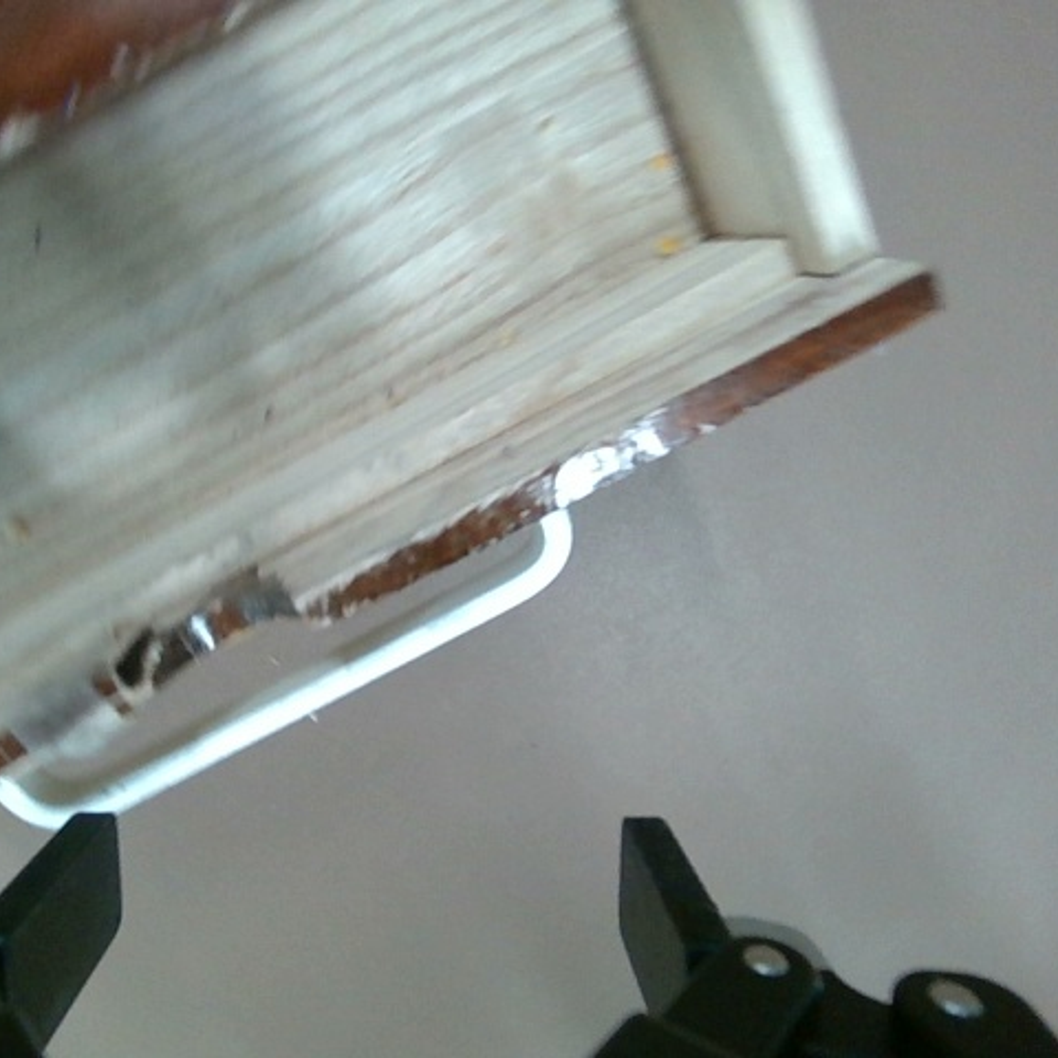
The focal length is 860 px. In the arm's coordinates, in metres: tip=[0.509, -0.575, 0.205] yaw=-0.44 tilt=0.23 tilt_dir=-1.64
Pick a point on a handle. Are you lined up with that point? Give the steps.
Handle: pixel (305, 673)
Where the gripper would land: (360, 638)
Offset right in the picture ≈ -0.015 m
Offset up in the picture ≈ 0.008 m (measured parallel to the ground, though from here the point appears below the landing spot)
Picture right, in the arm's axes = (cos(yaw), sin(yaw)) = (cos(-0.44), sin(-0.44)) = (0.905, -0.426)
Picture up, in the arm's axes = (-sin(yaw), cos(yaw)) = (0.426, 0.905)
Move = offset right · picture right + offset up · picture up = -0.015 · (0.905, -0.426) + 0.008 · (0.426, 0.905) = (-0.010, 0.014) m
New position = tip + move = (0.509, -0.575) + (-0.010, 0.014) = (0.499, -0.561) m
Length of the move = √((-0.010)² + 0.014²) = 0.017 m
Lined up (within 0.02 m)? 0.017 < 0.02, so yes
